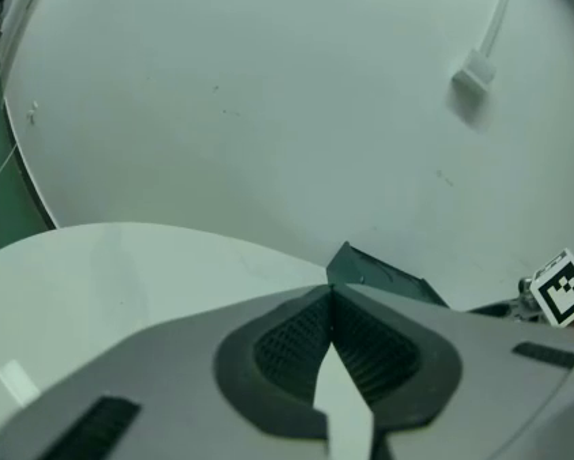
Depth to the surface at (287, 4), please. Answer in cm. Leave out the unit.
31.9
Give me the depth of the surface at (207, 89). Answer in cm. Leave out the unit.
42.5
distance from camera to the surface at (200, 98)? Answer in cm. Leave out the unit.
43.5
Let me know the depth of the surface at (370, 192). Answer in cm. Leave out the unit.
42.0
